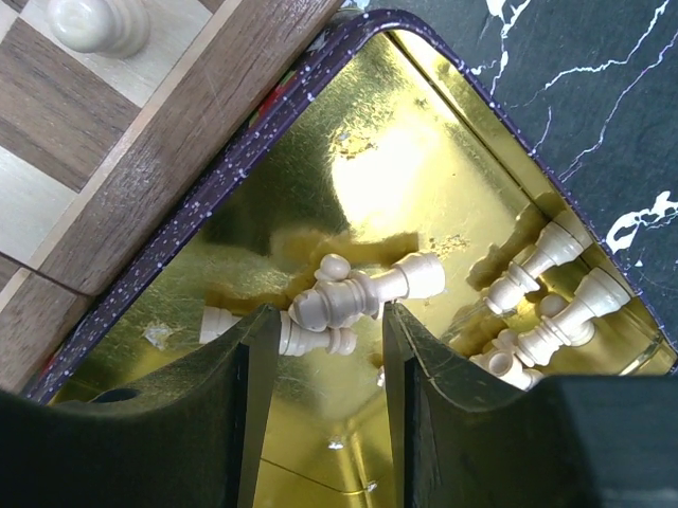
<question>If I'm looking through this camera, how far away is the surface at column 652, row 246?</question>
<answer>approx. 0.209 meters</answer>
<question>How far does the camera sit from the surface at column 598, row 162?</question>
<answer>approx. 0.182 meters</answer>
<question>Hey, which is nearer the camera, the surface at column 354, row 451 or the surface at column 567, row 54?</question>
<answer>the surface at column 567, row 54</answer>
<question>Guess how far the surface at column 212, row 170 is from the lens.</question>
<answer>approx. 0.125 meters</answer>
